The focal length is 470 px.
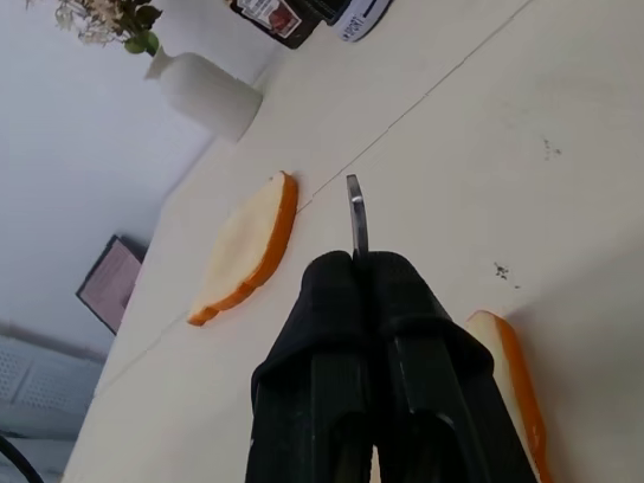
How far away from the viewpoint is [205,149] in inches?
31.64

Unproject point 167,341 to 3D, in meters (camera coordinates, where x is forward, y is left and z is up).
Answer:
(0.476, 0.159, -0.103)

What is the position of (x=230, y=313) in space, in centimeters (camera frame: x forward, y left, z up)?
(36.6, 7.2, -5.6)

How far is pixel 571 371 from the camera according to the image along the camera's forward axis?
125 millimetres

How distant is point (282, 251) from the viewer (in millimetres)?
331

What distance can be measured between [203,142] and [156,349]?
0.411 meters

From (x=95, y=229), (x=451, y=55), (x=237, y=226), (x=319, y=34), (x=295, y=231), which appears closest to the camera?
(x=451, y=55)

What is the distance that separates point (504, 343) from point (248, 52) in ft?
2.046

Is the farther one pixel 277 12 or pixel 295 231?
pixel 277 12

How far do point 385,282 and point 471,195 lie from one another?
0.415 ft

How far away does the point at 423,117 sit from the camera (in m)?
0.252

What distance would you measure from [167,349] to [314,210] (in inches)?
9.80

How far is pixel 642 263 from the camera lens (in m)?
0.123

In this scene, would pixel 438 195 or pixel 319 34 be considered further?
pixel 319 34

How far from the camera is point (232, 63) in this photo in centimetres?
67.3

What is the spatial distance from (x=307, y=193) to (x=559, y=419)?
24.6 cm

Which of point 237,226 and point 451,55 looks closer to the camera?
point 451,55

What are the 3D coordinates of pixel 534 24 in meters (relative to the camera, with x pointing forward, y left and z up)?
(0.206, -0.095, 0.097)

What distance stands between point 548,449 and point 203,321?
0.322m

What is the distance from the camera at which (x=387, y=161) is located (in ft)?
0.866

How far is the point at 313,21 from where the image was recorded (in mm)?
514

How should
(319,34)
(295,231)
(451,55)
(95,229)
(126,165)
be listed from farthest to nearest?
(95,229) → (126,165) → (319,34) → (295,231) → (451,55)

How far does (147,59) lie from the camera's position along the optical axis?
67.4 cm
